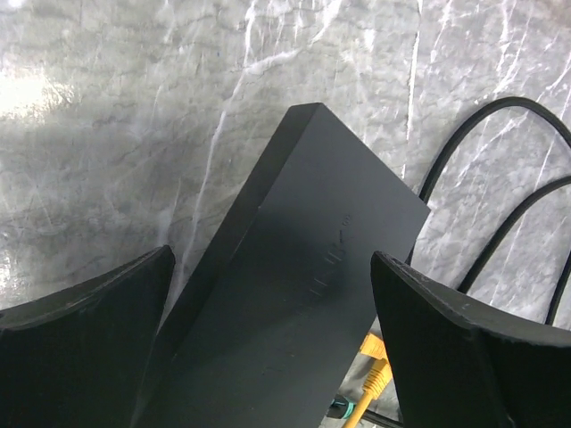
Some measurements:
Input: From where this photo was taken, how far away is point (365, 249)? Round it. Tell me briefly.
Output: Relative to the camera, point (365, 249) sits at a depth of 18 cm.
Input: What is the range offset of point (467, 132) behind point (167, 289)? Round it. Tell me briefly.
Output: From the camera, point (467, 132) is more distant than point (167, 289) by 10 cm.
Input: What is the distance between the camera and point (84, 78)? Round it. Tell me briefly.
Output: The estimated depth of point (84, 78) from the camera is 13 cm.
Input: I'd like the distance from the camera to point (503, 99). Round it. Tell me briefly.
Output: Point (503, 99) sits 26 cm from the camera.
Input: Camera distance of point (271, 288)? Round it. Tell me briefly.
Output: Looking through the camera, point (271, 288) is about 15 cm away.
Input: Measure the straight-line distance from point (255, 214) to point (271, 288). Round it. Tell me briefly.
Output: Going straight from point (255, 214) to point (271, 288) covers 3 cm.
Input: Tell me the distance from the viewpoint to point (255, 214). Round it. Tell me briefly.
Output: Point (255, 214) sits 14 cm from the camera.
